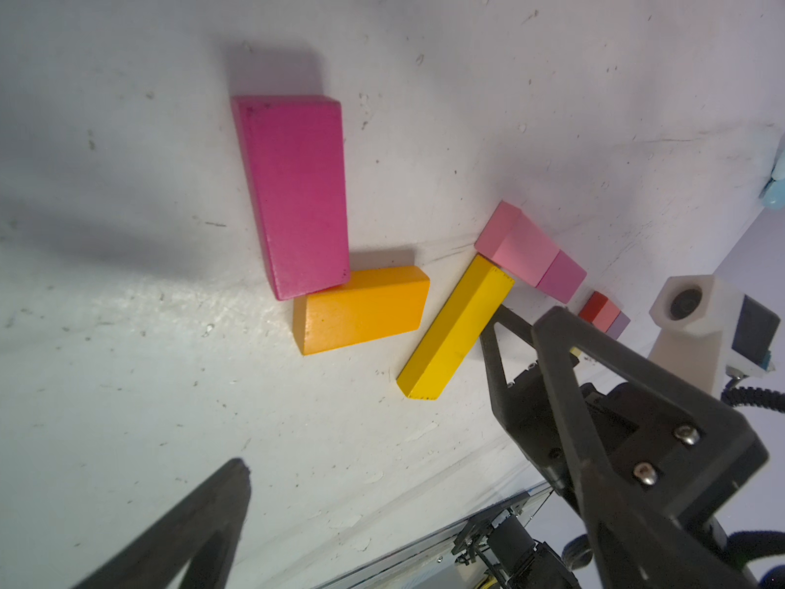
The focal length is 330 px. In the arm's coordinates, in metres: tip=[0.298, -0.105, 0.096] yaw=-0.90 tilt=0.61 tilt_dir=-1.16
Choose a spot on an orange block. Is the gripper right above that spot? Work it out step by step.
Orange block: pixel (362, 307)
Going straight down, the gripper lands at: (329, 337)
Error right in the image ≈ 0.017 m
Error up in the image ≈ 0.008 m
Image right, in the arm's axes = (cos(yaw), sin(yaw)) = (cos(-0.90), sin(-0.90)) = (0.622, -0.783)
Image up, in the arm's axes = (-sin(yaw), cos(yaw)) = (0.783, 0.622)
Move = error right × image right + error up × image up = 0.017 × (0.622, -0.783) + 0.008 × (0.783, 0.622) = (0.017, -0.008) m
Target = tip + move = (0.298, -0.105) + (0.017, -0.008) = (0.315, -0.113) m
Length of the move = √(0.017² + (-0.008)²) = 0.019 m
Lined up (within 0.02 m)? 0.019 < 0.02, so yes
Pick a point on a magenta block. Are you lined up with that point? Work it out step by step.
Magenta block: pixel (296, 195)
Going straight down, the gripper lands at: (329, 337)
Error right in the image ≈ -0.001 m
Error up in the image ≈ 0.060 m
Image right, in the arm's axes = (cos(yaw), sin(yaw)) = (cos(-0.90), sin(-0.90)) = (0.622, -0.783)
Image up, in the arm's axes = (-sin(yaw), cos(yaw)) = (0.783, 0.622)
Move = error right × image right + error up × image up = -0.001 × (0.622, -0.783) + 0.060 × (0.783, 0.622) = (0.046, 0.038) m
Target = tip + move = (0.298, -0.105) + (0.046, 0.038) = (0.344, -0.067) m
Length of the move = √(0.046² + 0.038²) = 0.060 m
Lined up (within 0.02 m)? 0.060 ≥ 0.02, so no
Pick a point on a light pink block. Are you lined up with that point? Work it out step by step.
Light pink block: pixel (514, 244)
Going straight down, the gripper lands at: (329, 337)
Error right in the image ≈ 0.110 m
Error up in the image ≈ 0.010 m
Image right, in the arm's axes = (cos(yaw), sin(yaw)) = (cos(-0.90), sin(-0.90)) = (0.622, -0.783)
Image up, in the arm's axes = (-sin(yaw), cos(yaw)) = (0.783, 0.622)
Move = error right × image right + error up × image up = 0.110 × (0.622, -0.783) + 0.010 × (0.783, 0.622) = (0.076, -0.080) m
Target = tip + move = (0.298, -0.105) + (0.076, -0.080) = (0.374, -0.185) m
Length of the move = √(0.076² + (-0.080)²) = 0.110 m
Lined up (within 0.02 m)? 0.110 ≥ 0.02, so no
